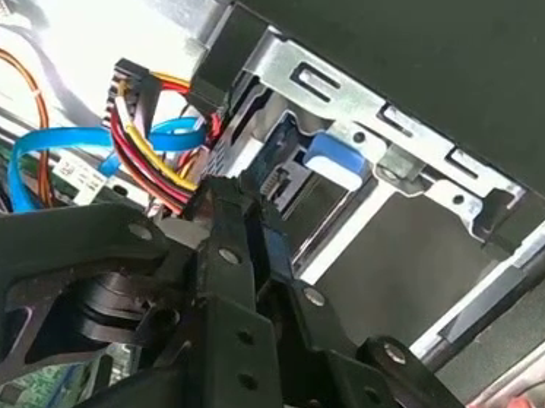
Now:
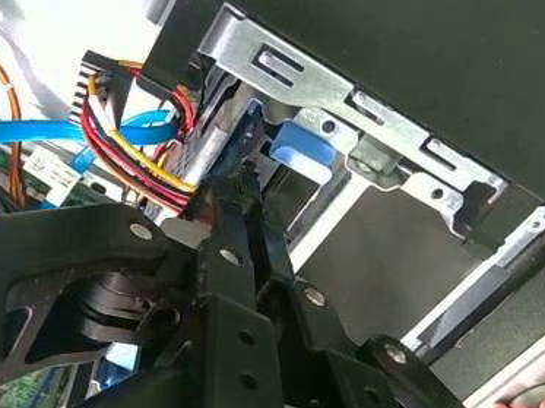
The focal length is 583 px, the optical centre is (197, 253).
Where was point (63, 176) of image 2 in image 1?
[91, 179]
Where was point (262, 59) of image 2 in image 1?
[302, 76]
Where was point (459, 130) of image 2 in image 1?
[480, 141]
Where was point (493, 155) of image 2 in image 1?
[512, 164]
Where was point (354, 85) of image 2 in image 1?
[386, 101]
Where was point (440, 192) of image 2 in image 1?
[461, 198]
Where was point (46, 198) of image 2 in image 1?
[73, 200]
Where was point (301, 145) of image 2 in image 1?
[333, 154]
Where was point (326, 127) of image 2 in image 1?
[357, 138]
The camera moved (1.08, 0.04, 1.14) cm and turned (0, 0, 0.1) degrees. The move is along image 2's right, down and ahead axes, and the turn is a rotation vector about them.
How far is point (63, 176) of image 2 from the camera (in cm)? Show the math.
In image 1: (91, 179)
Lens distortion: small
Without the rotation = (91, 179) rotated by (0, 0, -0.1) degrees = (91, 179)
Parallax in x = 91 − 63 = 28 px
Pixels from centre = 91 − 197 = -106 px
Depth = (focal length × move right − pixels from centre × move ahead) ÷ parallax = (583 × 1.08 − (-106) × 1.14) ÷ 28 = (629.64 − (-120.84)) ÷ 28 = 750.48 ÷ 28 = 26.8 cm
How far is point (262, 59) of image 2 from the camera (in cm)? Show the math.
In image 1: (302, 76)
Lens distortion: small
Without the rotation = (302, 76) rotated by (0, 0, -0.1) degrees = (302, 76)
Parallax in x = 302 − 262 = 40 px
Pixels from centre = 302 − 197 = 105 px
Depth = (focal length × move right − pixels from centre × move ahead) ÷ parallax = (583 × 1.08 − 105 × 1.14) ÷ 40 = (629.64 − 119.7) ÷ 40 = 509.94 ÷ 40 = 12.7 cm
